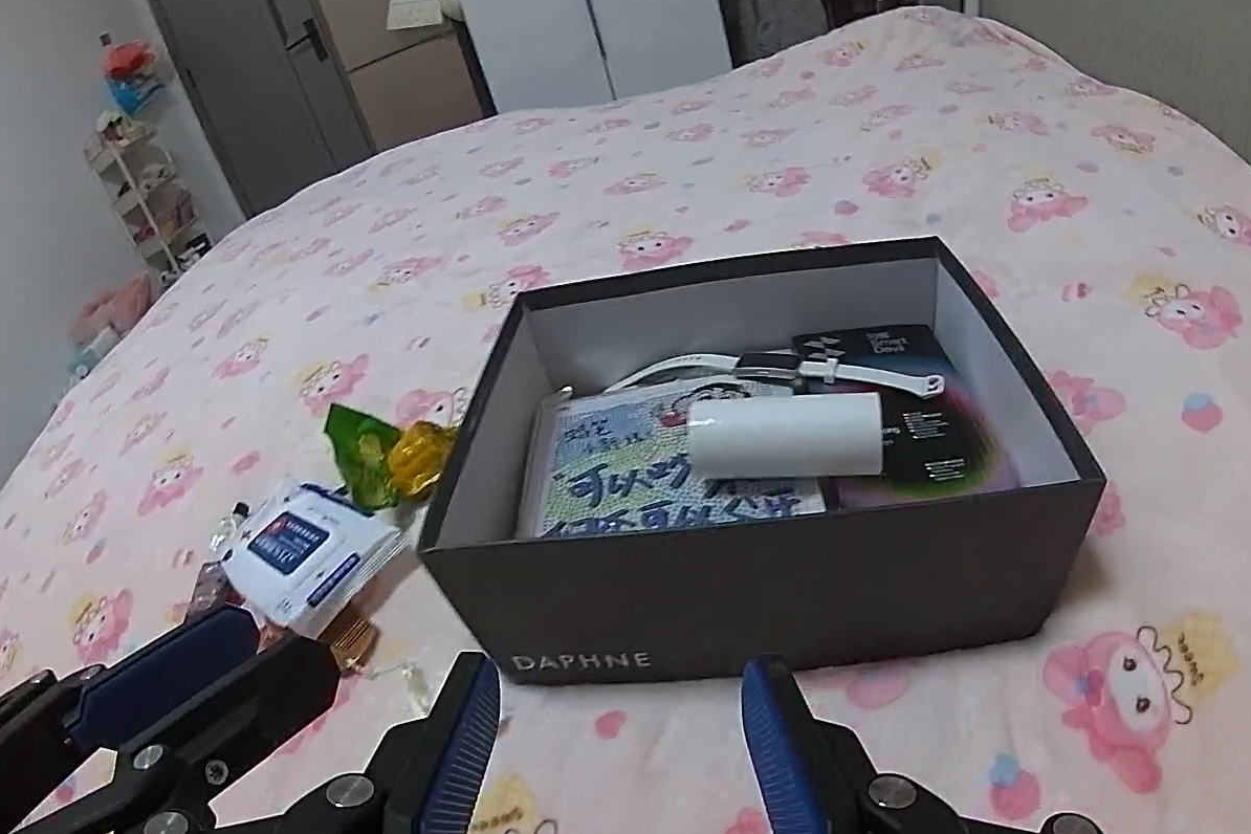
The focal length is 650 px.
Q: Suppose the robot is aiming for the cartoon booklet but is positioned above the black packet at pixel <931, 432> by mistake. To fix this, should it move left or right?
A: left
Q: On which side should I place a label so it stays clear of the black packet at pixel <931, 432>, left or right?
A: left
